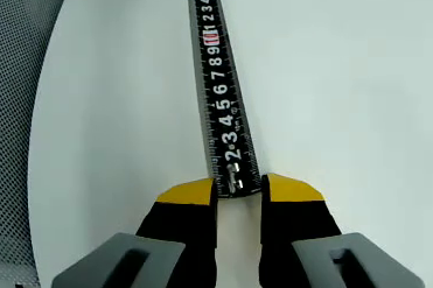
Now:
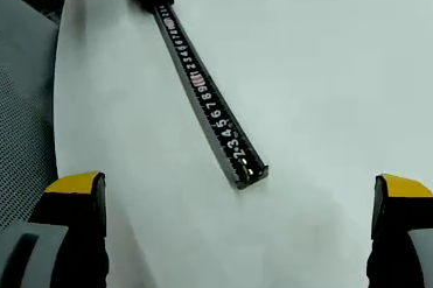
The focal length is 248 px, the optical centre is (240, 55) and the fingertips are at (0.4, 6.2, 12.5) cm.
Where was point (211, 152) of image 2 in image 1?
[201, 136]
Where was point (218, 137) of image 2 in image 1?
[213, 123]
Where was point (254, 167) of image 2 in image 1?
[246, 180]
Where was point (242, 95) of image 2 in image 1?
[258, 63]
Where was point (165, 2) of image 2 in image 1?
out of view
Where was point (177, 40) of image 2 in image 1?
out of view
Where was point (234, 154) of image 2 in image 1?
[226, 153]
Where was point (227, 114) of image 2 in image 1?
[234, 94]
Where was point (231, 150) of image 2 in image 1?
[224, 147]
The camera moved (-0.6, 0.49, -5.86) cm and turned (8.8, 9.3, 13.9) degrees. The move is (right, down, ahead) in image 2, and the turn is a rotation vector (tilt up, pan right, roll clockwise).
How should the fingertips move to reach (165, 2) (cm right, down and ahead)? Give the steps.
Match in image 1: out of view, so can't triangulate
Depth ≈ 31.5 cm
Right of the camera ≈ -10.0 cm
Down from the camera ≈ -7.0 cm
From the fingertips = (right, down, depth) - fingertips = (-10.0, -7.0, 31.5) - (0.4, 6.2, 12.5) = (-10.4, -13.2, 19.0) cm
Between the fingers? no
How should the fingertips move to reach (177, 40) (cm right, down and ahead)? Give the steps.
Match in image 1: out of view, so can't triangulate
Depth ≈ 26.6 cm
Right of the camera = (x - centre x) × depth / focal length = (177 - 240) × 26.6 / 248 = -6.8 cm
Down from the camera = (y - centre y) × depth / focal length = (40 - 55) × 26.6 / 248 = -1.6 cm
From the fingertips = (right, down, depth) - fingertips = (-6.8, -1.6, 26.6) - (0.4, 6.2, 12.5) = (-7.2, -7.8, 14.1) cm
Between the fingers? no
